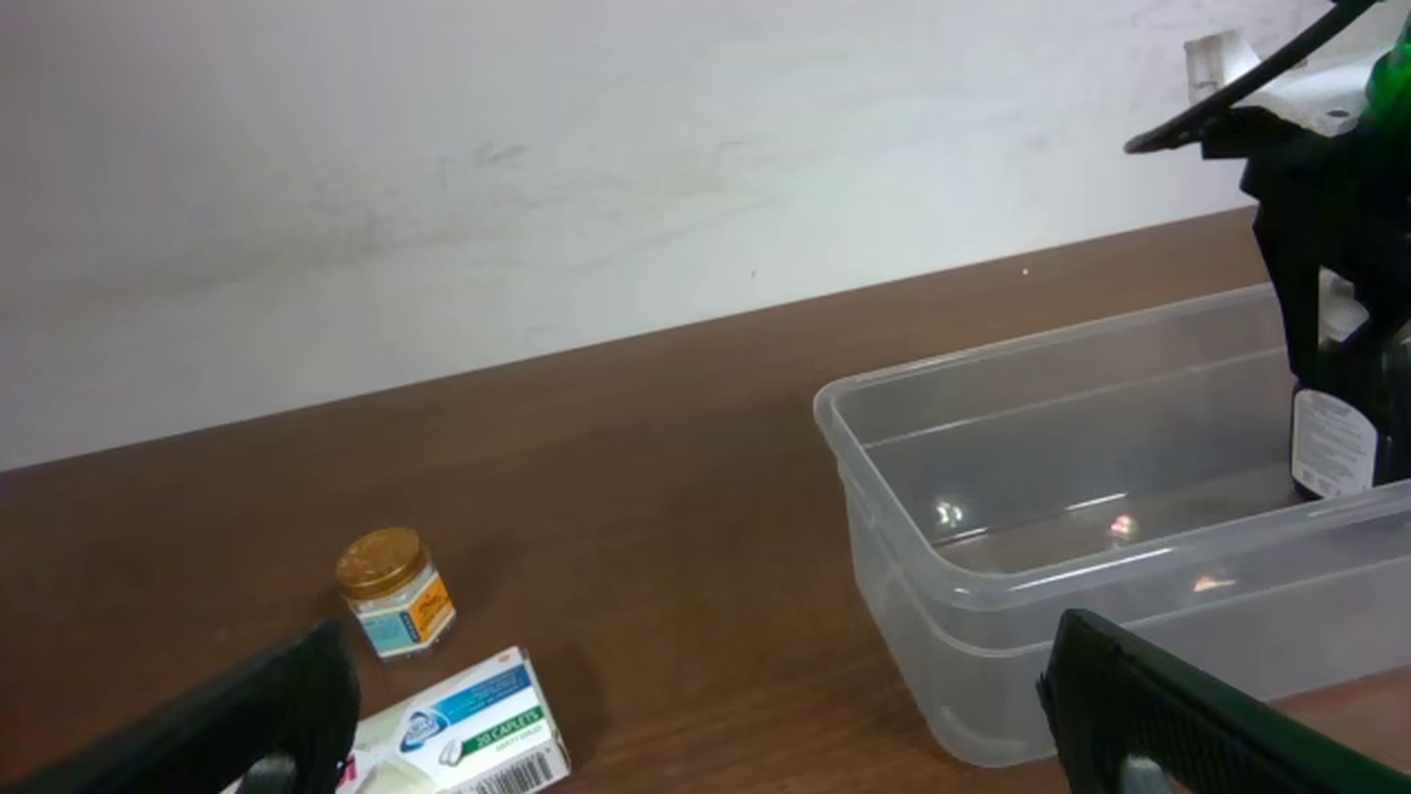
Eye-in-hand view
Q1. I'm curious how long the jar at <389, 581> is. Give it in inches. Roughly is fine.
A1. 2 in

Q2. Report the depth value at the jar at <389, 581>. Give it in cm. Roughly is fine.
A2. 31 cm

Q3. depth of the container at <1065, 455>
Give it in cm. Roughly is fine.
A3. 34 cm

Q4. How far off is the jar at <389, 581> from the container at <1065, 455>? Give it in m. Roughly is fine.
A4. 0.31 m

